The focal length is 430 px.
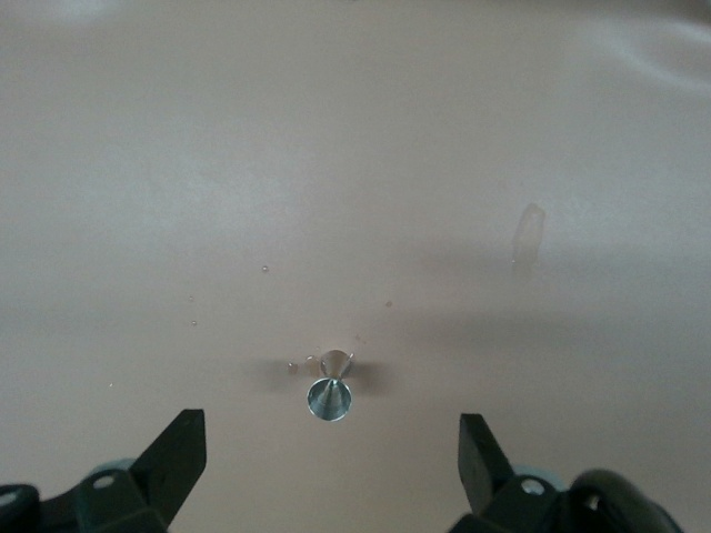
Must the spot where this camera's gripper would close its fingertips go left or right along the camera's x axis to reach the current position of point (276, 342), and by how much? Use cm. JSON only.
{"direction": "left", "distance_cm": 10.0}

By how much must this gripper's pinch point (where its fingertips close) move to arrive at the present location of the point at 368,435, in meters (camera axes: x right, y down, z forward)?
(0.023, 0.162, 0.422)

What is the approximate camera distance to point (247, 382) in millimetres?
578

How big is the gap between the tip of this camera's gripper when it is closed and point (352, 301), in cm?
40.3

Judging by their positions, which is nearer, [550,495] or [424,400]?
[550,495]

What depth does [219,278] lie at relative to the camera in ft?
1.846

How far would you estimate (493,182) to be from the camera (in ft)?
1.811

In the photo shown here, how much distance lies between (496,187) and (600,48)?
21.4cm

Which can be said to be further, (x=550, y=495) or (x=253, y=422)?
(x=253, y=422)

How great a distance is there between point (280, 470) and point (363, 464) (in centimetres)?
11.5

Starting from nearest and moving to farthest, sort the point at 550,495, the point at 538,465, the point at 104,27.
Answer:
the point at 550,495 → the point at 104,27 → the point at 538,465

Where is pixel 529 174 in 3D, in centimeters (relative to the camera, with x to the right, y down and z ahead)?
(21.9, -12.4, 55.1)

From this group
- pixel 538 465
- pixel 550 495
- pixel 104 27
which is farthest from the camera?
pixel 538 465

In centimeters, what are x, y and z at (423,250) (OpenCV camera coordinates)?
(8.4, -2.7, 56.0)

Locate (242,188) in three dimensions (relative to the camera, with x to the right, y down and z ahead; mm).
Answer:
(-148, -106, 550)

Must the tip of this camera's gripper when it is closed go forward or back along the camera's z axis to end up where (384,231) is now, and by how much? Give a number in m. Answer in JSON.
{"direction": "forward", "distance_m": 0.393}

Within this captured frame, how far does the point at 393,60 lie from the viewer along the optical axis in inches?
21.07

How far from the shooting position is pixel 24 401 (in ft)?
1.906

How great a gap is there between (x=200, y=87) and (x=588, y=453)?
70.9 centimetres

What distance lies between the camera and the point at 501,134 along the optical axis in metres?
0.546

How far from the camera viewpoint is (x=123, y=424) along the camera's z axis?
585 millimetres

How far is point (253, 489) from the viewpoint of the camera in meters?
0.594

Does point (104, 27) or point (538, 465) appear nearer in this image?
point (104, 27)

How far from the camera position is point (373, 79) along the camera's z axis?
21.15 inches

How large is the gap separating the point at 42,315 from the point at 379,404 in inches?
18.29

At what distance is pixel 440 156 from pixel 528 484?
1.604ft

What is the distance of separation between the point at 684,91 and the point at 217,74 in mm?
591
